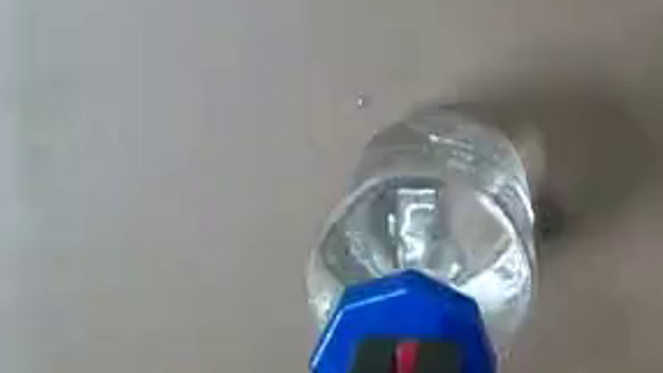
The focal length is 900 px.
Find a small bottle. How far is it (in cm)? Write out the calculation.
Position in the image: (439, 202)
Opposite edges: (335, 209), (534, 238)
Span in pixels = sqrt((534 - 335)^2 + (238 - 209)^2) = 201 px
True span: about 5.0 cm
Distance = focal length * true span / span in pixels = 900 * 5.0 / 201 = 22.4 cm
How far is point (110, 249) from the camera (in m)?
0.29
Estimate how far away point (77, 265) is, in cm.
28.7
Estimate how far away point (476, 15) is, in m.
0.27
